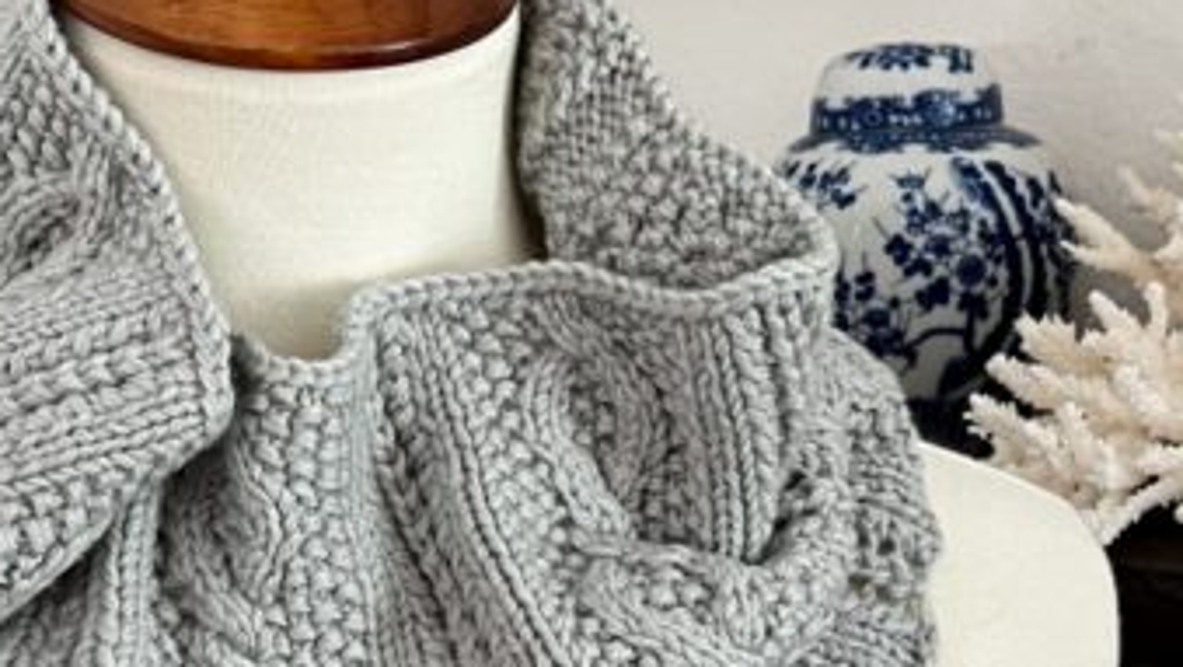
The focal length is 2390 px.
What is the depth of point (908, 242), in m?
0.831
